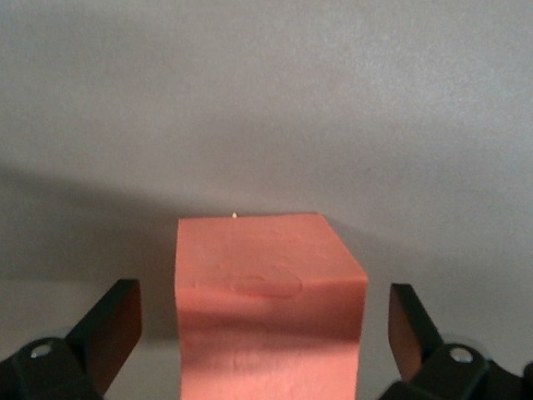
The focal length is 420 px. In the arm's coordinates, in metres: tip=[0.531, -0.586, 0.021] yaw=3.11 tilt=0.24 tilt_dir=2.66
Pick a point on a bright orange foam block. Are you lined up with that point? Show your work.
Bright orange foam block: pixel (270, 289)
Where the gripper would land: (265, 307)
Error right in the picture ≈ -0.003 m
Error up in the picture ≈ 0.027 m
Picture right, in the arm's axes = (cos(yaw), sin(yaw)) = (cos(3.11), sin(3.11)) = (-1.000, 0.032)
Picture up, in the arm's axes = (-sin(yaw), cos(yaw)) = (-0.032, -1.000)
Move = error right × picture right + error up × picture up = -0.003 × (-1.000, 0.032) + 0.027 × (-0.032, -1.000) = (0.002, -0.027) m
Goal = tip + move = (0.531, -0.586) + (0.002, -0.027) = (0.533, -0.613) m
Length of the move = √(0.002² + (-0.027)²) = 0.027 m
Lined up (within 0.02 m)? 0.027 ≥ 0.02, so no
